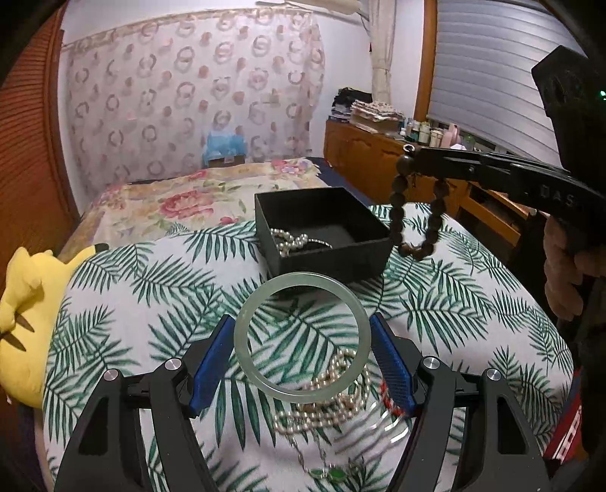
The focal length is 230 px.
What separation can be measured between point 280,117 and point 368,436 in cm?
218.5

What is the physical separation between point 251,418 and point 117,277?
23.4 centimetres

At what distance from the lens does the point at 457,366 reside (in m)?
0.177

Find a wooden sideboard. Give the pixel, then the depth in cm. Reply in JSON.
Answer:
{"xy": [371, 159], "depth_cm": 163.8}

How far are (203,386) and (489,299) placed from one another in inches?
13.73

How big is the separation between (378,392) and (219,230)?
0.278 m

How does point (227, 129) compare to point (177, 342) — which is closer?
point (177, 342)

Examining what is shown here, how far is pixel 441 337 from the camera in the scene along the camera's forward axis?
0.205 metres

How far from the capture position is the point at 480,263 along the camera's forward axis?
0.307 m

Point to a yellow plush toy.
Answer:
[27,314]

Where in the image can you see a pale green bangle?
(264, 302)

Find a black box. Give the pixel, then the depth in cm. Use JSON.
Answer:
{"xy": [329, 223], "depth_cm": 33.8}

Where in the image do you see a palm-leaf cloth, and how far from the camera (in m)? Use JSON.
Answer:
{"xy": [159, 287], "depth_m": 0.226}

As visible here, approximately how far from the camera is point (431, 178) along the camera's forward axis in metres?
1.191

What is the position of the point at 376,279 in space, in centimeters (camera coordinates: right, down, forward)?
(8.6, 2.6, 26.4)

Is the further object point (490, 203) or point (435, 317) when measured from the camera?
point (490, 203)

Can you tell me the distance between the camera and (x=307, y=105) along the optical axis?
181.2 cm

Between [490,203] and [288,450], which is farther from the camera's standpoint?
[490,203]

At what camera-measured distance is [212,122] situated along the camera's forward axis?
5.307ft

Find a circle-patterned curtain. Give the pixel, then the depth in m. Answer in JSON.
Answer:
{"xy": [189, 94], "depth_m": 1.369}

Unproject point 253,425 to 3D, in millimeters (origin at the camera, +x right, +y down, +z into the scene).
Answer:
(-36, 124, 137)

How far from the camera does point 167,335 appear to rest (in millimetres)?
184

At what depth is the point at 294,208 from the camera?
30.9 centimetres
